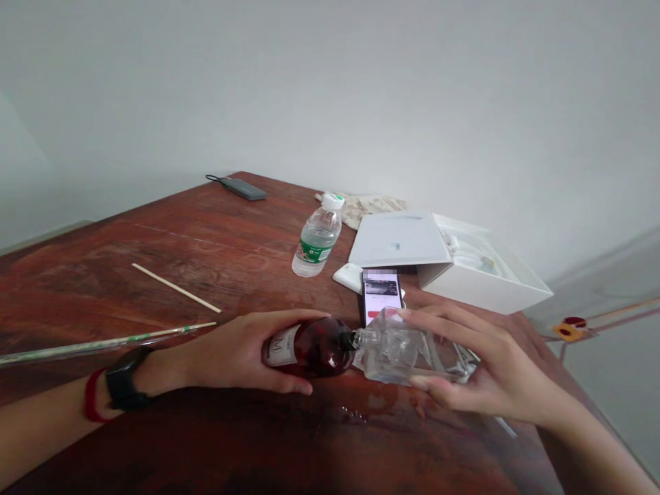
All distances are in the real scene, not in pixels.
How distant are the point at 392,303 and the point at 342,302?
0.09 meters

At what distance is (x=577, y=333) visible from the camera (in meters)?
0.98

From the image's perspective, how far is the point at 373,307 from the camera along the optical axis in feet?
1.26

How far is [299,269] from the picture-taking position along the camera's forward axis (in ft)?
1.43

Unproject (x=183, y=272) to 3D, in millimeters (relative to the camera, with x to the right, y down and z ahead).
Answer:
(-257, 57, 384)

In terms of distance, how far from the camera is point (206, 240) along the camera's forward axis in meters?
0.47

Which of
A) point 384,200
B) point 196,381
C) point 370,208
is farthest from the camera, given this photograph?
point 384,200

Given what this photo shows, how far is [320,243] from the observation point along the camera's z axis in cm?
37.0

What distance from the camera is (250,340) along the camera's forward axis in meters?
0.22

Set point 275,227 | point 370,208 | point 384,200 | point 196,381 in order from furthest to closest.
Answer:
1. point 384,200
2. point 370,208
3. point 275,227
4. point 196,381

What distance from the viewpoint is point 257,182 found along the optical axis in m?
0.80

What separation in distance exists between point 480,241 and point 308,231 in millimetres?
590

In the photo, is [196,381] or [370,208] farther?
[370,208]

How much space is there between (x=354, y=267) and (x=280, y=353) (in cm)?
27.5

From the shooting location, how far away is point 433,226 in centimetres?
53.9

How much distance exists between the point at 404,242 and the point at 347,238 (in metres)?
0.16

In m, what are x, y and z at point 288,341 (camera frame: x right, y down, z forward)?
(-0.042, 0.127, 0.220)

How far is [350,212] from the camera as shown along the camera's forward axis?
2.325 ft

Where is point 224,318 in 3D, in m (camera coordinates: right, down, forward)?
(-0.157, 0.142, 0.328)

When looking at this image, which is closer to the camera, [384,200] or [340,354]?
[340,354]

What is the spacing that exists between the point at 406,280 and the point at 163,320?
1.517ft

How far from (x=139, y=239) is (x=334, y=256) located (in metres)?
0.40
